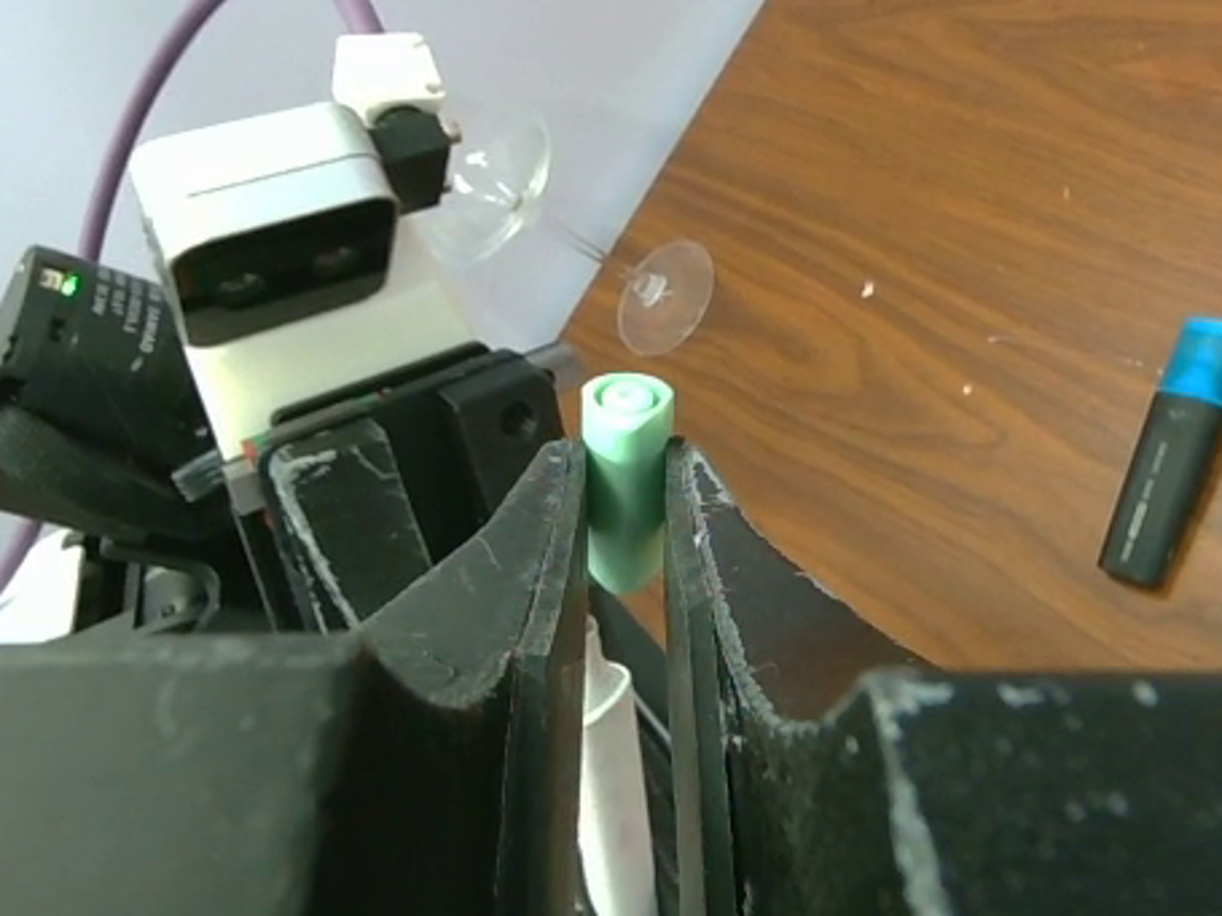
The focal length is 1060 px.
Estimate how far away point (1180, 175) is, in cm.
45.4
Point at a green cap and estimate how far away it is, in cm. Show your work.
Position in the image: (624, 409)
Edges: (627, 374), (627, 592)
Span in pixels = 592 − 374 = 218 px
Physical span ≈ 3.1 cm
Depth = focal length × physical span / span in pixels = 1060 × 3.1 / 218 = 15.1 cm
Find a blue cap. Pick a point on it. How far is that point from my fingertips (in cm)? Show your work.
Where the fingertips would meet: at (626, 466), depth ≈ 14.9 cm
Blue cap: at (1209, 361), depth ≈ 39.6 cm
Ahead = object depth − fingertip depth = 39.6 − 14.9 = 24.7 cm
Right of the fingertips ≈ 21.8 cm
Down from the fingertips ≈ -0.9 cm
Distance = √(ahead² + right² + down²) = √(24.7² + 21.8² + (-0.9)²) = 33.0 cm
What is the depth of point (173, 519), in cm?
28.3
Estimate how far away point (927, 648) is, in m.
0.450
